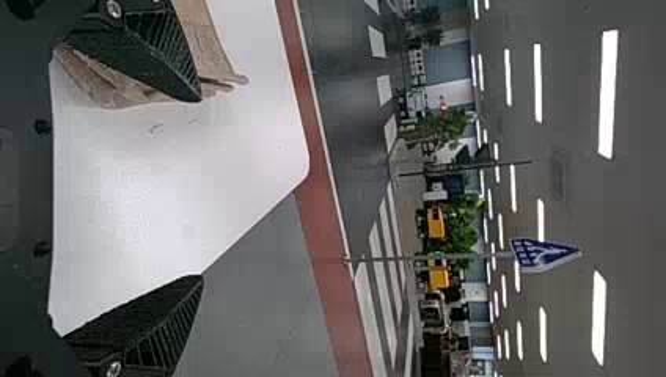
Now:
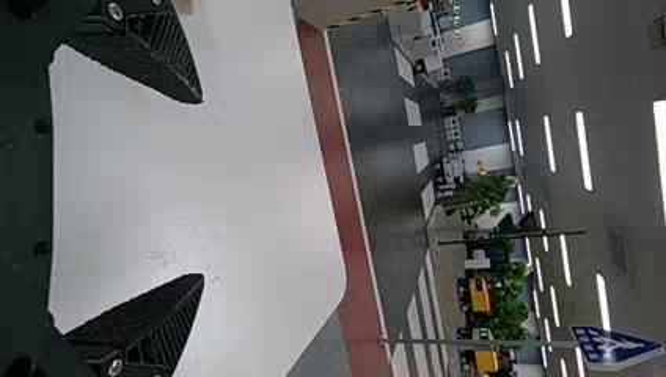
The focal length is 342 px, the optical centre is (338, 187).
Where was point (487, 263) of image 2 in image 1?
[444, 194]
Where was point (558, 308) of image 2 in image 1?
[503, 232]
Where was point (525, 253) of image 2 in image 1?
[479, 186]
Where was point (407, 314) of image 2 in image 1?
[369, 239]
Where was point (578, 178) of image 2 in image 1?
[531, 110]
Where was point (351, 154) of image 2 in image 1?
[313, 81]
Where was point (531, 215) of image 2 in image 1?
[486, 147]
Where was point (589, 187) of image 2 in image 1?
[540, 119]
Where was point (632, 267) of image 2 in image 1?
[567, 191]
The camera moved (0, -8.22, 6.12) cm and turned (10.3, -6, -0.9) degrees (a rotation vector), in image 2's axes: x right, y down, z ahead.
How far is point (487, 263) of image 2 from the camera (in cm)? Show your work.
Same point in image 1: (444, 194)
Lens distortion: small
With the camera's turn undone = (444, 194) rotated by (-10.3, 6, 0.9) degrees = (487, 260)
Parallax in y = 260 - 263 = -3 px, too small to triangulate
Depth by eye: about 1244.4 cm
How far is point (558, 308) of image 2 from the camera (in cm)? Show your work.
Same point in image 1: (503, 232)
Lens distortion: small
With the camera's turn undone = (503, 232) rotated by (-10.3, 6, 0.9) degrees = (557, 305)
Parallax in y = 305 - 308 = -3 px, too small to triangulate
Depth by eye: about 911.2 cm
